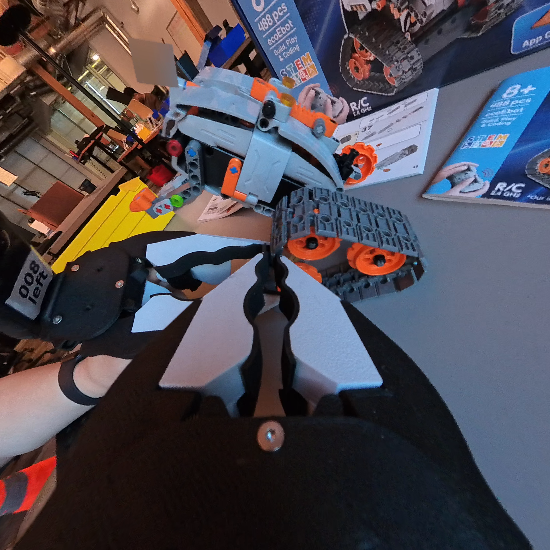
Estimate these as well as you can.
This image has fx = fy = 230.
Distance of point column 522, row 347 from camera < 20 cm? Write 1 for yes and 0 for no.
1

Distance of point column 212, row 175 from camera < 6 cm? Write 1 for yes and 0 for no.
0

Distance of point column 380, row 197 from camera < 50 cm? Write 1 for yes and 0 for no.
1

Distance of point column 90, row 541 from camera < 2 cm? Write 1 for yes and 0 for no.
0

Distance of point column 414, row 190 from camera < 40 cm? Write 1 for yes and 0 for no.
1

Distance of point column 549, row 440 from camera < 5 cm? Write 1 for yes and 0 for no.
0

